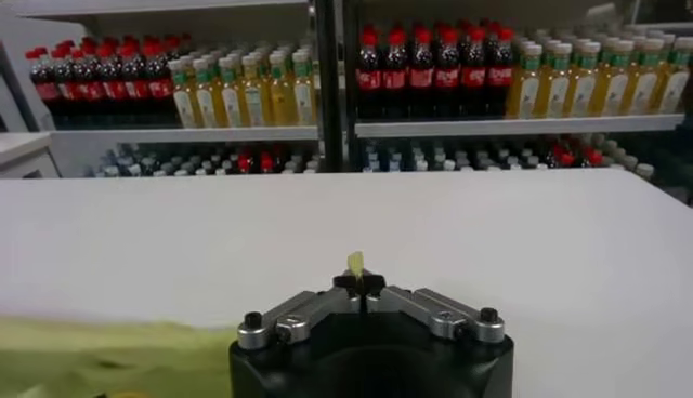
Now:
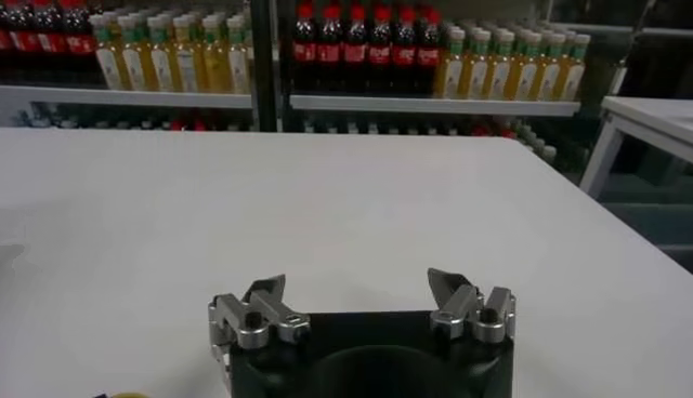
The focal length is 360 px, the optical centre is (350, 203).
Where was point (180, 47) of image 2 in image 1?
[248, 83]
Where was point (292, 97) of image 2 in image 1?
[357, 126]
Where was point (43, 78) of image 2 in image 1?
[128, 121]
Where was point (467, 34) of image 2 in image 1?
[544, 48]
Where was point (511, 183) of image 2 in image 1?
[638, 228]
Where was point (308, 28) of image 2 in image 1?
[372, 56]
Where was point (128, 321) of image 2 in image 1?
out of view
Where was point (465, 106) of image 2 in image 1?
[542, 125]
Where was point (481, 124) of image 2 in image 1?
[559, 143]
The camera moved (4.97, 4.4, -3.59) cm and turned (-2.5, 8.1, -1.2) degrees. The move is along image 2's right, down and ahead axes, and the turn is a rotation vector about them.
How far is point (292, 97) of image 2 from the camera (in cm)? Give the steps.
In image 1: (357, 126)
Lens distortion: small
With the camera's turn undone = (357, 126) rotated by (2.5, -8.1, 1.2) degrees = (308, 108)
Parallax in x = 308 - 292 = 16 px
Pixels from centre = 308 - 350 = -42 px
Depth = (focal length * move right - pixels from centre * move ahead) / parallax = (360 * 4.97 - (-42) * (-3.59)) / 16 = (1789.2 - 150.78) / 16 = 1638.42 / 16 = 102.4 cm
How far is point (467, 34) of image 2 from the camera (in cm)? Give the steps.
In image 1: (544, 48)
Lens distortion: small
With the camera's turn undone = (544, 48) rotated by (2.5, -8.1, 1.2) degrees = (489, 43)
Parallax in x = 489 - 467 = 22 px
Pixels from centre = 489 - 350 = 139 px
Depth = (focal length * move right - pixels from centre * move ahead) / parallax = (360 * 4.97 - 139 * (-3.59)) / 22 = (1789.2 - (-499.01)) / 22 = 2288.21 / 22 = 104.0 cm
